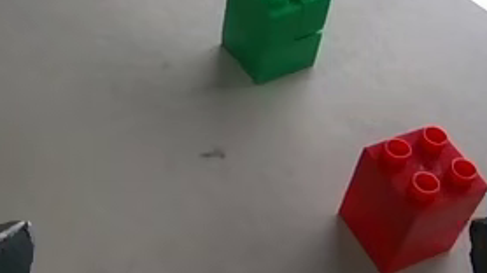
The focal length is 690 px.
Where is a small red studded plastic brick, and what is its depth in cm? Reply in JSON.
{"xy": [412, 195], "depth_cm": 21.4}
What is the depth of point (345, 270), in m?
0.238
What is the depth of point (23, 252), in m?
0.098
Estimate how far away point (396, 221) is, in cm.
22.3
